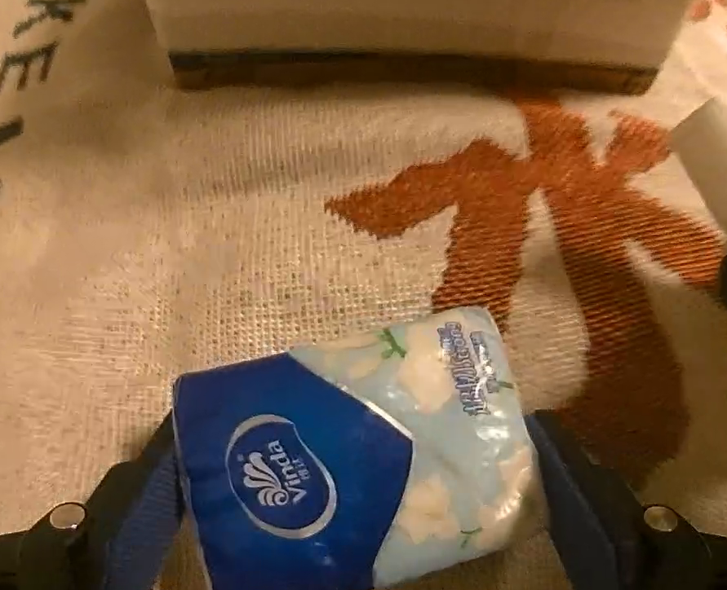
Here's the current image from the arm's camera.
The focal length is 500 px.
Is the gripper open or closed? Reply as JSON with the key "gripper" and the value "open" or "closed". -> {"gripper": "open"}
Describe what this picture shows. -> A blue Vinda tissue pack with a pale floral pattern sits between two dark gripper fingers over a beige woven cloth with a rust-coloured design, with part of a white box behind it.
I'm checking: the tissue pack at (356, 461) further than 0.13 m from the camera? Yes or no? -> no
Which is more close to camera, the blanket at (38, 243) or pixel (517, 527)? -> pixel (517, 527)
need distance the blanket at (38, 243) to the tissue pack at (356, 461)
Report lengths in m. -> about 0.136 m
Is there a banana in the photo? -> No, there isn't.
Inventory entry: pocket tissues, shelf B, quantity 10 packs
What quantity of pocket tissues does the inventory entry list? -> 10 packs
